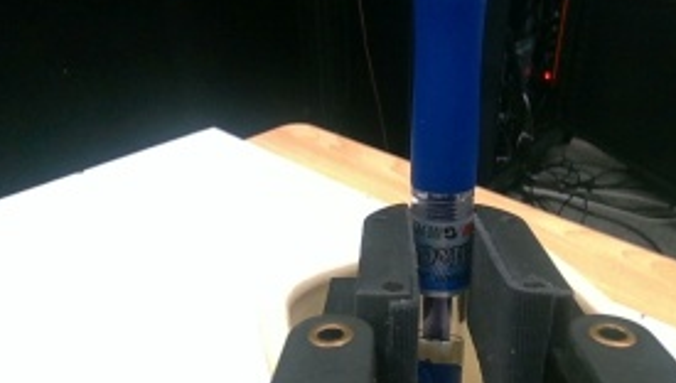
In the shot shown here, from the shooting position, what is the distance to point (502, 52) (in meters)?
1.387

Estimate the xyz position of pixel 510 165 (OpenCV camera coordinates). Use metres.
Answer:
(0.553, -0.082, 1.676)

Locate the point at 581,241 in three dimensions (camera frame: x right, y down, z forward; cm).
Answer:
(17.4, 3.6, 36.7)

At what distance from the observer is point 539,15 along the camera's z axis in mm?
1790

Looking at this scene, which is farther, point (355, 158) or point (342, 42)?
point (342, 42)

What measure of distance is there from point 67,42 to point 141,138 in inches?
9.28

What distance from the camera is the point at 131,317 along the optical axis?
0.292 m

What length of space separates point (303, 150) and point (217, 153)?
8.2 centimetres

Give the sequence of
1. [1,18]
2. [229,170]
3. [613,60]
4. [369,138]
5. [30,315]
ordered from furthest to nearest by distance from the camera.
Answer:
[613,60]
[369,138]
[1,18]
[229,170]
[30,315]

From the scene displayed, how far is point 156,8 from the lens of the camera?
1.136 meters

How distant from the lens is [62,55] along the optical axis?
3.423 ft

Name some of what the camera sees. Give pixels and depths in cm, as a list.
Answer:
- blue pen [448, 106]: 7.6 cm

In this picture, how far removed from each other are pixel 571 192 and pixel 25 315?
1698 millimetres

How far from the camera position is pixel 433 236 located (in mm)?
82

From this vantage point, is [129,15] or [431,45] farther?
[129,15]

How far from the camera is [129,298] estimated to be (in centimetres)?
30.7

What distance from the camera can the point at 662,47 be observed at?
4.727 ft

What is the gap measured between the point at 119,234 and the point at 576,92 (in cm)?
178.6
